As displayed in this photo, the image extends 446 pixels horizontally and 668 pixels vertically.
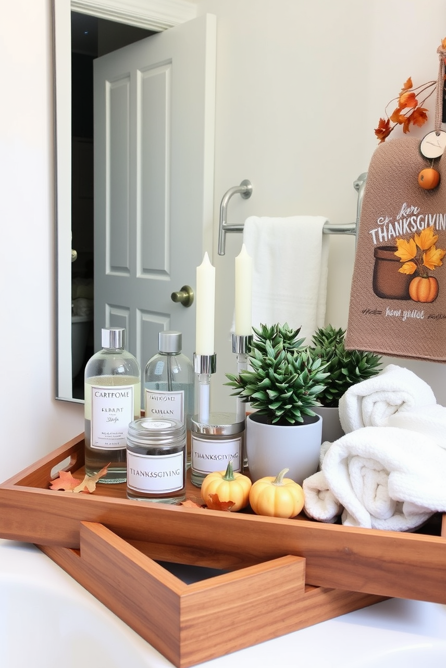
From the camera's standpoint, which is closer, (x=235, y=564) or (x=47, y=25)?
(x=235, y=564)

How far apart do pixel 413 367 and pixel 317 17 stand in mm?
580

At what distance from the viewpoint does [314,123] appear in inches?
39.5

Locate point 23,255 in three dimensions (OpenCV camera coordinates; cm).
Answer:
(-37, -15, 114)

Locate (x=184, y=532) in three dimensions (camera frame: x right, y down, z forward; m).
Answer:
(-0.04, 0.23, 0.72)

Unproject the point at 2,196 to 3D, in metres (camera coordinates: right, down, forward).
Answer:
(-0.39, -0.25, 1.10)

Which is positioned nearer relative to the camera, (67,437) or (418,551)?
(418,551)

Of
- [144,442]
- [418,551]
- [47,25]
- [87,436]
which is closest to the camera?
[418,551]

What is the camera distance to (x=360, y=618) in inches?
27.3

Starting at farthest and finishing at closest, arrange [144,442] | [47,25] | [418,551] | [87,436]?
[47,25], [87,436], [144,442], [418,551]

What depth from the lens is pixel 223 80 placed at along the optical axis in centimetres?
108

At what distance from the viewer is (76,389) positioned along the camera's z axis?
3.94ft

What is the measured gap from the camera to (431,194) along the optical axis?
833mm

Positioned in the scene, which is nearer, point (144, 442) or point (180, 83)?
point (144, 442)

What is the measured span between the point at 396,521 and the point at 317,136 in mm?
616

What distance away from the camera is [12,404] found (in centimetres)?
116

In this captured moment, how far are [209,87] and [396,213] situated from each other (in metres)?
0.43

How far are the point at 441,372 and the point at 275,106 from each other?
515 mm

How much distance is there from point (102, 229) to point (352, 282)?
1.63 feet

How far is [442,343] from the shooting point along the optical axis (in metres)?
0.81

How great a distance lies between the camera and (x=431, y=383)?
93 cm

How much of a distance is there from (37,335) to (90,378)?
270 mm

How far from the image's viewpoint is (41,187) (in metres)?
1.15
